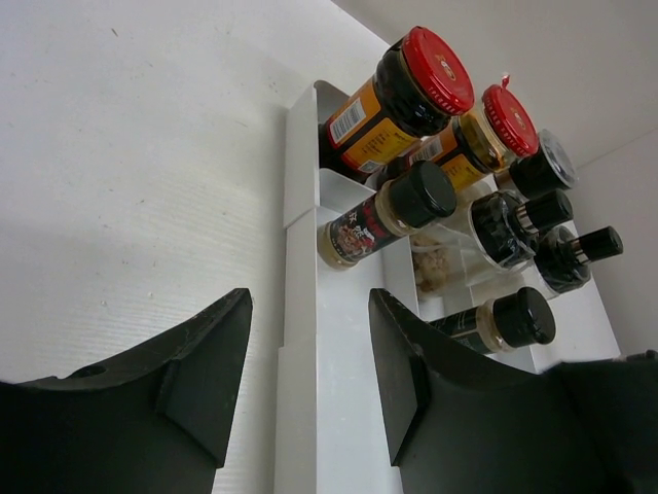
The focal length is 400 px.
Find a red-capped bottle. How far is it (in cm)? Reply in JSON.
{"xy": [411, 87], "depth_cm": 25.5}
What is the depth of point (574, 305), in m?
0.612
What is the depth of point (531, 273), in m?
0.348
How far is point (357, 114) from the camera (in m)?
0.290
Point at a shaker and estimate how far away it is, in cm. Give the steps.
Location: (386, 215)
Endpoints: (373, 195), (396, 240)
Size in the image = √((396 - 373)² + (240 - 195)²) = 51 px
True size ≈ 3.4 cm
Depth = focal length · true size / size in the image = 400 · 3.4 / 51 = 26.7 cm
